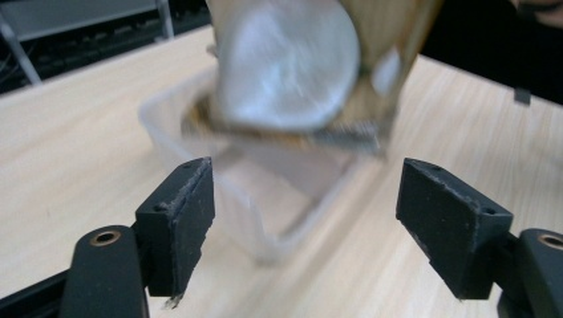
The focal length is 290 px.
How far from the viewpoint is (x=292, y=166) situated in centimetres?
30.6

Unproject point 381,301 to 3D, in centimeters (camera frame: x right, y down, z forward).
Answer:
(7.7, 10.9, 21.9)

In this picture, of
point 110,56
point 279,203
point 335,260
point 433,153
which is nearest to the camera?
point 335,260

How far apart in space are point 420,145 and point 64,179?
15.16 inches

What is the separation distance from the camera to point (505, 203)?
0.299m

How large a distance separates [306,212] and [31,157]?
0.277 metres

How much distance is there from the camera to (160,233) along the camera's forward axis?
6.6 centimetres

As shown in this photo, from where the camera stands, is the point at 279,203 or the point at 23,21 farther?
the point at 23,21

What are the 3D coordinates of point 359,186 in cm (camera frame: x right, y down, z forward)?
(8.0, 2.8, 29.7)

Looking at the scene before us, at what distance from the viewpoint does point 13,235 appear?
22.8cm

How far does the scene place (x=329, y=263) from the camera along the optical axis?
23.6 cm

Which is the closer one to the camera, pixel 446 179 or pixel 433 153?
pixel 446 179

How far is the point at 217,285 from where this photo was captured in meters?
0.216

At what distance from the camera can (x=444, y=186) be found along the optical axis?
0.079m

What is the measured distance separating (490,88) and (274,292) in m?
0.485

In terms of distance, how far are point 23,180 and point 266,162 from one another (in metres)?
0.227

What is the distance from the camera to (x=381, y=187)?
0.299 metres
